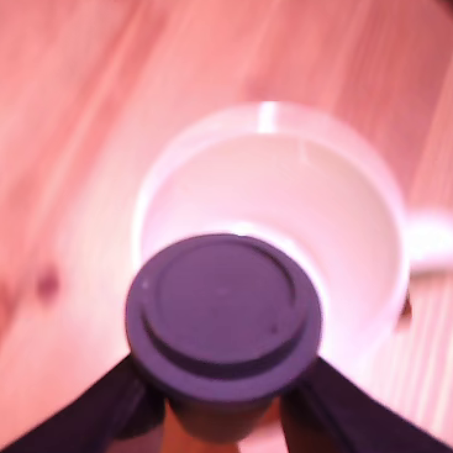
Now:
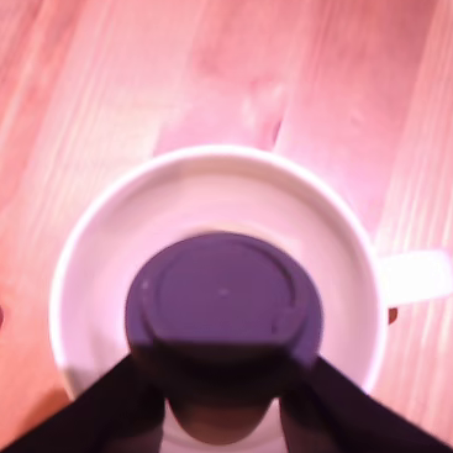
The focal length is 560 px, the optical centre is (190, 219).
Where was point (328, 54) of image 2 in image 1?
[359, 97]
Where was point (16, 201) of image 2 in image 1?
[83, 192]
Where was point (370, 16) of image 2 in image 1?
[396, 70]
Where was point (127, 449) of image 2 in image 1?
on the gripper
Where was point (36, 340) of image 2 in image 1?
[89, 311]
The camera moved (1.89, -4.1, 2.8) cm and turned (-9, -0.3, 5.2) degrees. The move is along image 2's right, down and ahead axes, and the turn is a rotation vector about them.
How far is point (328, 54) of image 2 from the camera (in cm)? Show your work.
In image 1: (359, 97)
Lens distortion: small
Without the rotation = (359, 97) rotated by (9, 0.3, -5.2) degrees = (354, -16)
Shift in y = -16 - 54 = -70 px
Pixels from centre = -16 - 219 = -235 px
Depth = (focal length · move down - pixels from centre · move ahead) / shift = (560 · (-4.1) - (-235) · 2.8) / (-70) = (-2296 - (-658)) / (-70) = -1638 / (-70) = 23.4 cm
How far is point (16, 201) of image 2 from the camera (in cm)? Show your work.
In image 1: (83, 192)
Lens distortion: small
Without the rotation = (83, 192) rotated by (9, 0.3, -5.2) degrees = (78, 113)
Shift in y = 113 - 201 = -88 px
Pixels from centre = 113 - 219 = -106 px
Depth = (focal length · move down - pixels from centre · move ahead) / shift = (560 · (-4.1) - (-106) · 2.8) / (-88) = (-2296 - (-296.8)) / (-88) = -1999.2 / (-88) = 22.7 cm
